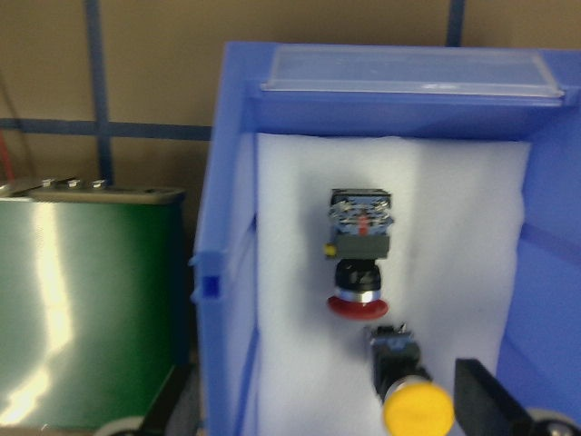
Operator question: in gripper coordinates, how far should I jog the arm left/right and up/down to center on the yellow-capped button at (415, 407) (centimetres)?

5.3 centimetres to the right, 4.9 centimetres down

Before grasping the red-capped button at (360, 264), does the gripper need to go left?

no

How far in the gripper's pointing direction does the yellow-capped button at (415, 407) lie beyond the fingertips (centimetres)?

5.8 centimetres

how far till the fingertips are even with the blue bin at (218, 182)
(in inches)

1.3 inches

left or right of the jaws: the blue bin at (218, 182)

left

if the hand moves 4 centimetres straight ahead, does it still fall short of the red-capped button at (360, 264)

yes

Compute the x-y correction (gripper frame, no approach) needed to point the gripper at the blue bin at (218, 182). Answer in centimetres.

4.4 centimetres to the left, 7.0 centimetres up

